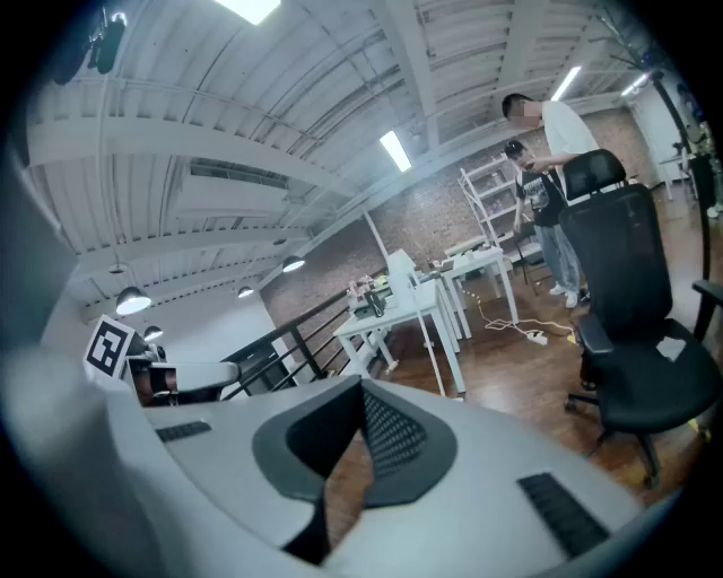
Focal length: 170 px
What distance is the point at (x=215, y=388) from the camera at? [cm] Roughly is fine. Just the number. 15
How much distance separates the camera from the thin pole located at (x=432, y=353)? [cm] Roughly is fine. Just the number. 95
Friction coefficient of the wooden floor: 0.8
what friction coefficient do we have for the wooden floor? The wooden floor's friction coefficient is 0.8.
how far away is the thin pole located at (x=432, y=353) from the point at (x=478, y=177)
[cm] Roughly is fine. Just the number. 372
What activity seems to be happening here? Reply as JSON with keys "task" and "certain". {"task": "unclear; no object is being handled up close", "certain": false}
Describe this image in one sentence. A fisheye view of a loft-like workspace with a white ribbed ceiling, a brick wall, white tables, a black office chair on a wooden floor, and two people standing near some shelves.
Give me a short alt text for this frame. Fisheye wrist-camera view of an open workshop
